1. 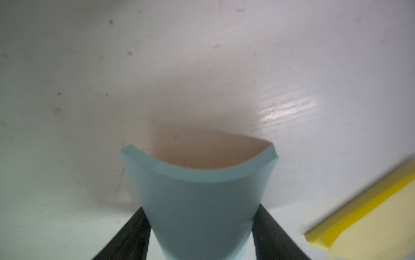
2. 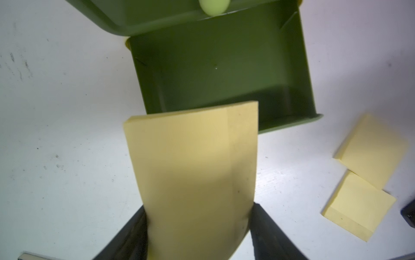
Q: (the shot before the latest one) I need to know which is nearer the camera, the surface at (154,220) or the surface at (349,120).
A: the surface at (349,120)
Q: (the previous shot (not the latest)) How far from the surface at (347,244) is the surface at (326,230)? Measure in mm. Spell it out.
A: twenty-five millimetres
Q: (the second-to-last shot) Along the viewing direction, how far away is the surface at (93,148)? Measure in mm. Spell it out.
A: sixty-two millimetres
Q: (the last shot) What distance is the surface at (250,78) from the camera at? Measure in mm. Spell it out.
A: two hundred fourteen millimetres
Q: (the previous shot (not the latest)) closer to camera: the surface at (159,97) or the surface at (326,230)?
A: the surface at (159,97)
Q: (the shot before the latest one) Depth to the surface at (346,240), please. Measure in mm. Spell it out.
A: eighty-eight millimetres
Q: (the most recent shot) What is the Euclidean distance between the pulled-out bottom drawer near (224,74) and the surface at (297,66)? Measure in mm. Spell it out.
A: ninety-three millimetres
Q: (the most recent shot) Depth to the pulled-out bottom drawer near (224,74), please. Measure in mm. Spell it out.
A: two hundred fourteen millimetres
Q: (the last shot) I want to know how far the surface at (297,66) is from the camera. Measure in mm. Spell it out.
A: one hundred eighty-four millimetres
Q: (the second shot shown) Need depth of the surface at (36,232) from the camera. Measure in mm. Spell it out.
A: two hundred forty-five millimetres
